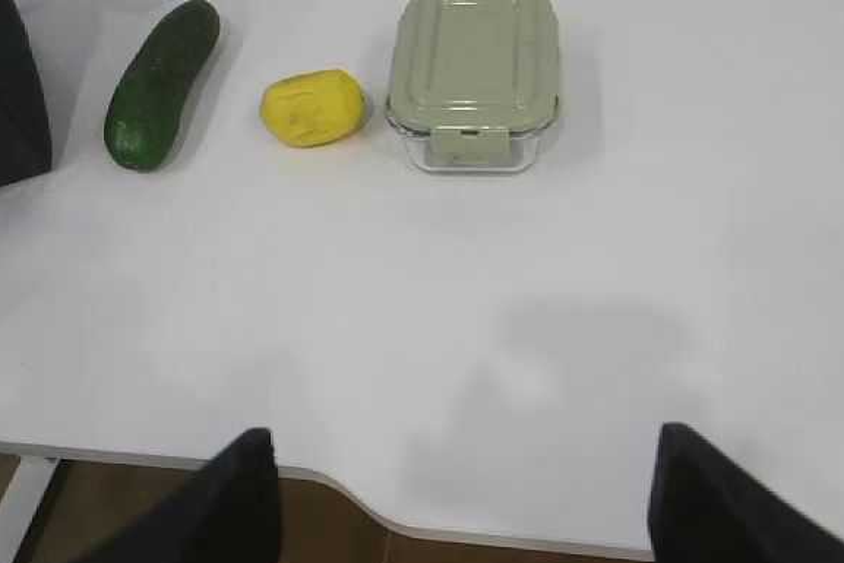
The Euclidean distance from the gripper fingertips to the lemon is 40 cm.
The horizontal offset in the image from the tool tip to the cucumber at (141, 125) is 20 cm to the left.
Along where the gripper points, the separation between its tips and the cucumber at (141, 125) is 39 cm.
